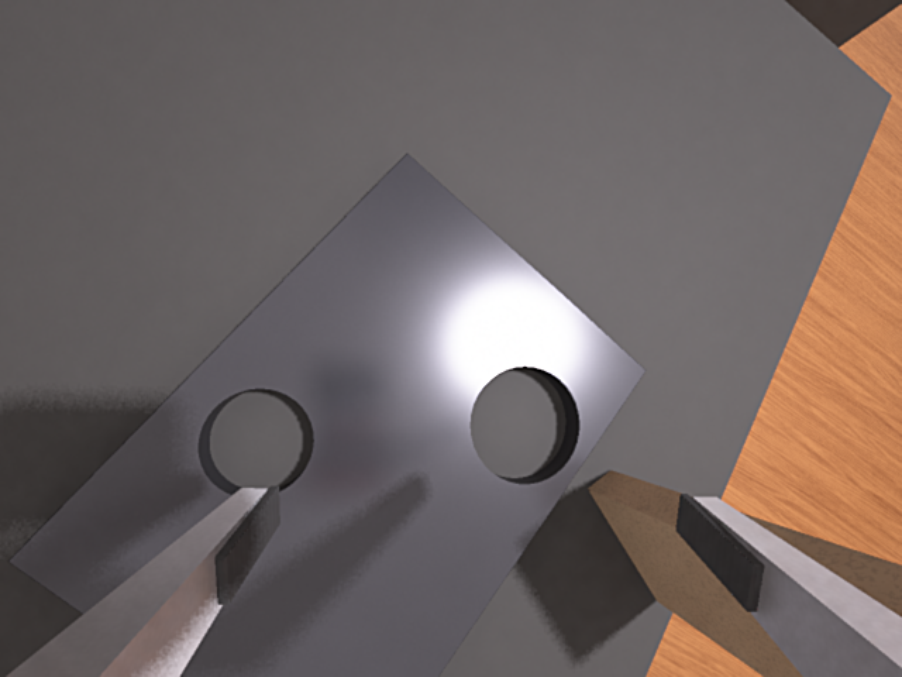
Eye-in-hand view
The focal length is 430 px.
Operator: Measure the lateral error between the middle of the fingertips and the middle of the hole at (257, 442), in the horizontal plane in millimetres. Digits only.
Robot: 62
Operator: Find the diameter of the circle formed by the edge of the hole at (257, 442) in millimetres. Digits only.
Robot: 42
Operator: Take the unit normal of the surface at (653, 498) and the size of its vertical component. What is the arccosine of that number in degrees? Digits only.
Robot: 90
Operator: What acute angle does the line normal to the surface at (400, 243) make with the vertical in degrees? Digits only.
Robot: 0
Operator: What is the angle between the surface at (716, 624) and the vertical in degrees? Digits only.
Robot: 0
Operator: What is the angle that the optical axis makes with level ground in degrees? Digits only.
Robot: 76
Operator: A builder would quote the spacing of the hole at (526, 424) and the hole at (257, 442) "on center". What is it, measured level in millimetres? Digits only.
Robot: 112
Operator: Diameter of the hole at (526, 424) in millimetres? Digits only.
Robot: 52
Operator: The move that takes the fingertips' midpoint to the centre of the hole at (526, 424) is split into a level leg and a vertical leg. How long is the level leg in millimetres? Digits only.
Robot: 50
